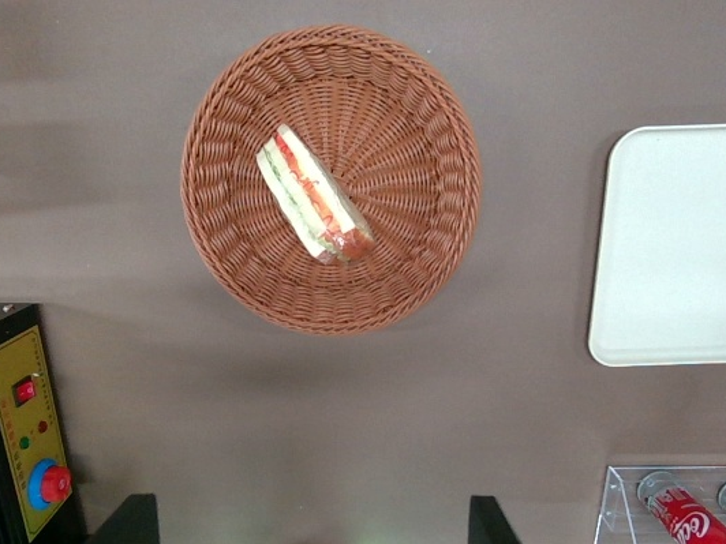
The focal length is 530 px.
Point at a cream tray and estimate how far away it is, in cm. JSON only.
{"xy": [695, 246], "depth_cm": 58.4}
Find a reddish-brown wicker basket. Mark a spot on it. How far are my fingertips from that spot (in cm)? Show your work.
Where the fingertips would meet: pixel (317, 503), depth ≈ 16.3 cm
Reddish-brown wicker basket: pixel (422, 259), depth ≈ 56.4 cm
Ahead = object depth − fingertip depth = 56.4 − 16.3 = 40.1 cm
Right of the fingertips ≈ 8.2 cm
Down from the fingertips ≈ -13.2 cm
Total distance = √(ahead² + right² + down²) = √(40.1² + 8.2² + (-13.2)²) = 43.0 cm
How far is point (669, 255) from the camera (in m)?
0.59
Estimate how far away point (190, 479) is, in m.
0.69
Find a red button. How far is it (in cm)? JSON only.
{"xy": [26, 391], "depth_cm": 58.5}
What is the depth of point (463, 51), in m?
0.52
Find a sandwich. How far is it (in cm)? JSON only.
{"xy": [313, 194], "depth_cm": 47.7}
